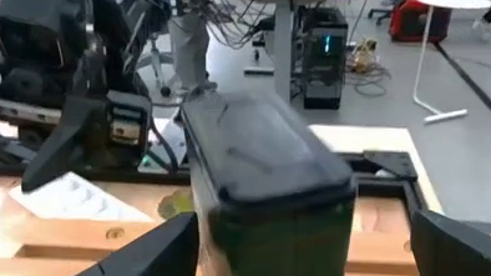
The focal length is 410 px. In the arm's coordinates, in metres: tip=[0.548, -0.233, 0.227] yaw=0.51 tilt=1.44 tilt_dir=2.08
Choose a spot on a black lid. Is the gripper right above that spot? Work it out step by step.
Black lid: pixel (268, 162)
Where the gripper would land: (307, 233)
Error right in the image: about -0.011 m
Error up in the image: about -0.006 m, after correcting for the viewing angle (in raw pixels, the point is above the landing spot)
Image right, in the arm's axes = (cos(yaw), sin(yaw)) = (cos(0.51), sin(0.51)) = (0.873, 0.488)
Image up, in the arm's axes = (-sin(yaw), cos(yaw)) = (-0.488, 0.873)
Move = error right * image right + error up * image up = -0.011 * (0.873, 0.488) + (-0.006) * (-0.488, 0.873) = (-0.007, -0.011) m
Target = tip + move = (0.548, -0.233) + (-0.007, -0.011) = (0.541, -0.244) m
Distance to move = sqrt((-0.007)^2 + (-0.011)^2) = 0.013 m
Lined up (within 0.02 m)? 0.013 < 0.02, so yes
